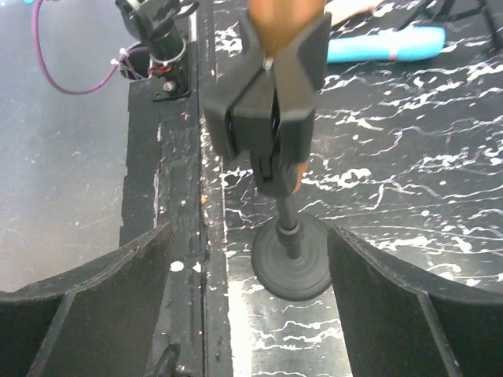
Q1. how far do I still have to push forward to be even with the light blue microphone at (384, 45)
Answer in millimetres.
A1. Approx. 375 millimetres.

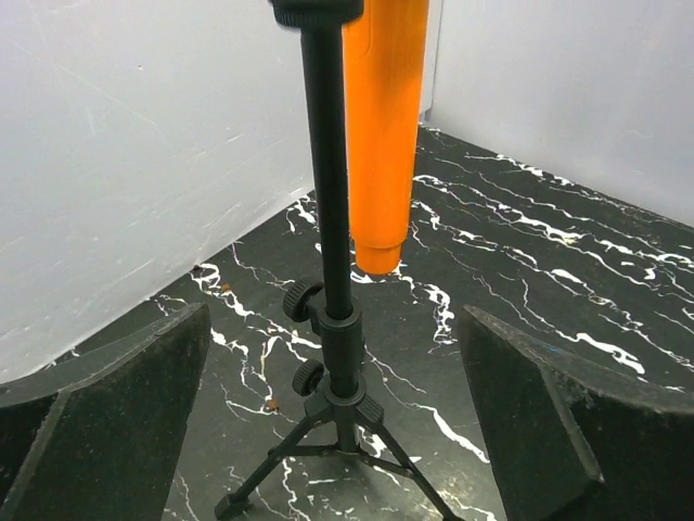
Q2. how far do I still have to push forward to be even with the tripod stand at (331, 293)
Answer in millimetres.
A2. Approx. 15 millimetres.

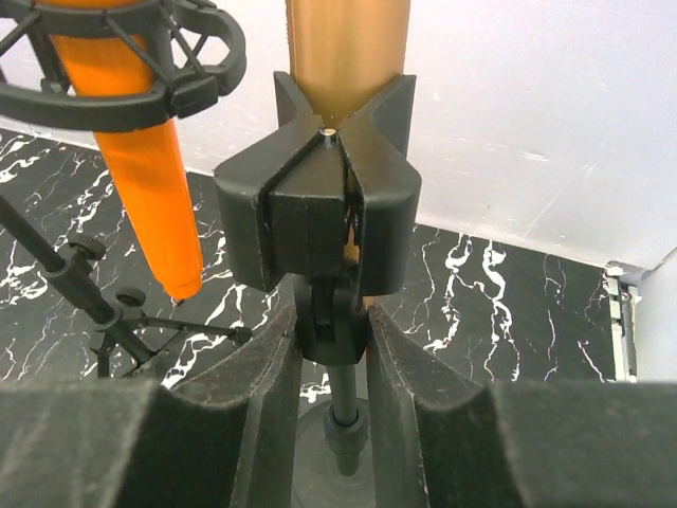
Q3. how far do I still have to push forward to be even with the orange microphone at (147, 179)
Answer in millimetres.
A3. Approx. 68 millimetres.

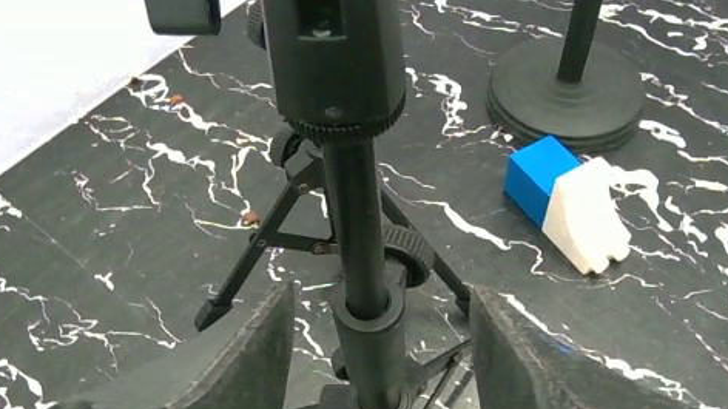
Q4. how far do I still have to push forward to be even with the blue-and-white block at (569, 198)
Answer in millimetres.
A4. Approx. 141 millimetres.

